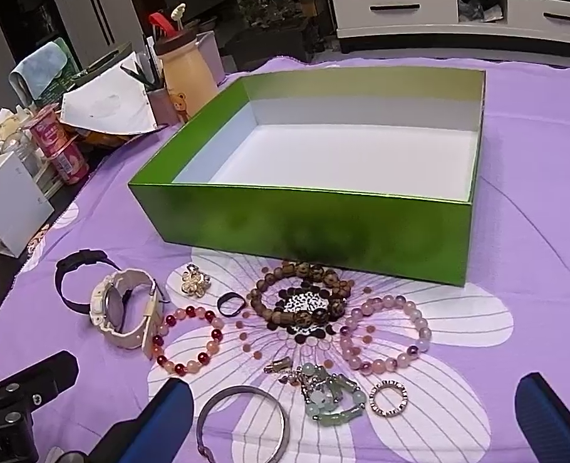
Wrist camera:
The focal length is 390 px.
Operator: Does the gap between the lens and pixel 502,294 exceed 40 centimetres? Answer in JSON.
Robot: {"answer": false}
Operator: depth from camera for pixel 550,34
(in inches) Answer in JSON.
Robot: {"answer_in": 52.6}
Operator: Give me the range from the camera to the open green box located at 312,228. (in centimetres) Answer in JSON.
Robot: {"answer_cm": 25.7}
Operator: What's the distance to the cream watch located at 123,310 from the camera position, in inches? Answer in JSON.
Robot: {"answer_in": 12.4}
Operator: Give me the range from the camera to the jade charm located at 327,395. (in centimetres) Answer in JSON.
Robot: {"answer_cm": 20.6}
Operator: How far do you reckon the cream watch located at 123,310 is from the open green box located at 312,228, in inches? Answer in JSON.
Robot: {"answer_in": 7.3}
